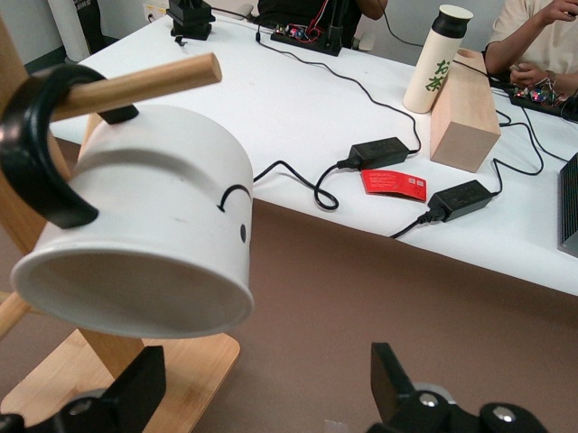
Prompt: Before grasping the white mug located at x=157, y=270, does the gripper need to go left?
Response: Yes.

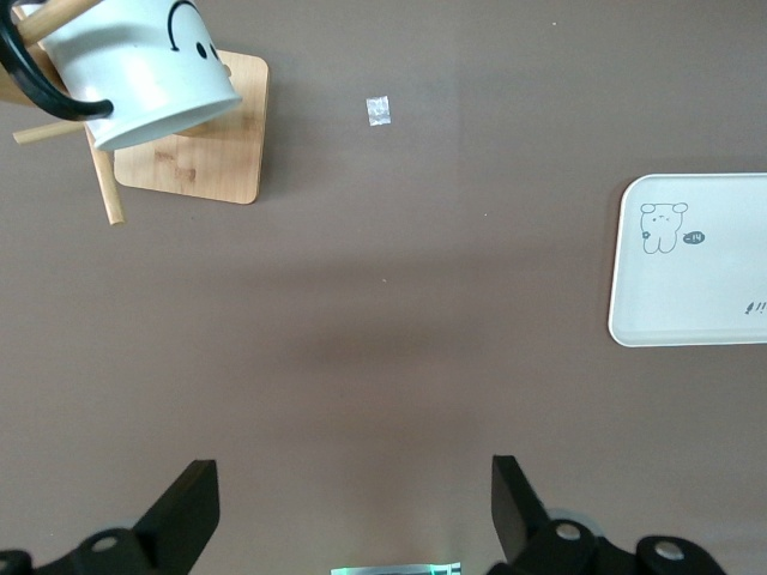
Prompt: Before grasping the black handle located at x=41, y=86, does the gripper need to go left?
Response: Yes.

